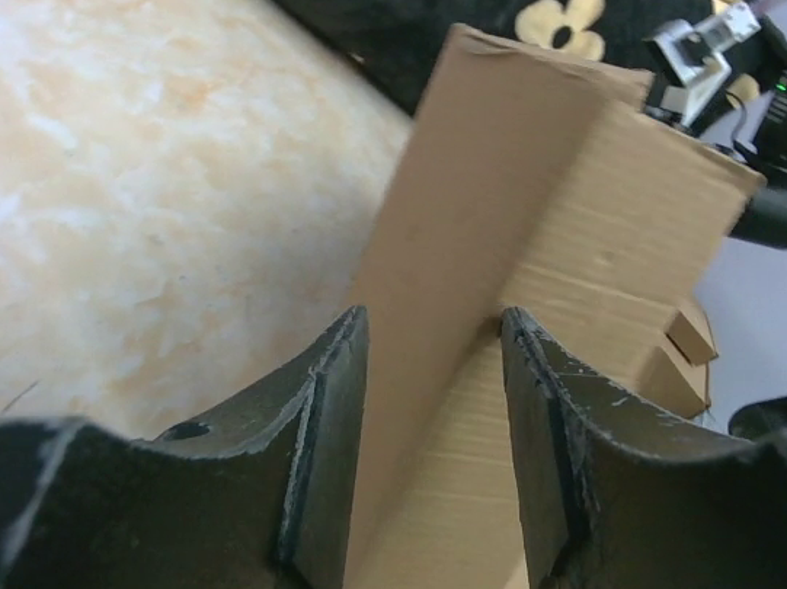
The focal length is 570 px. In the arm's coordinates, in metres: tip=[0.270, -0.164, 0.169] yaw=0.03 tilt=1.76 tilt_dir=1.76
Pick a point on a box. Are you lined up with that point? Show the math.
Box: at (538, 195)
Where the gripper would land if it went straight down: (182, 547)
Offset right in the image ≈ -0.001 m
Offset up in the image ≈ 0.013 m
Image right, in the arm's axes = (cos(yaw), sin(yaw)) = (cos(0.03), sin(0.03)) = (1.000, 0.030)
Image up, in the arm's axes = (-sin(yaw), cos(yaw)) = (-0.030, 1.000)
Move = offset right × image right + offset up × image up = -0.001 × (1.000, 0.030) + 0.013 × (-0.030, 1.000) = (-0.001, 0.013) m
New position = tip + move = (0.270, -0.164) + (-0.001, 0.013) = (0.269, -0.151) m
Length of the move = √((-0.001)² + 0.013²) = 0.013 m
Lined up (within 0.02 m)? 0.013 < 0.02, so yes
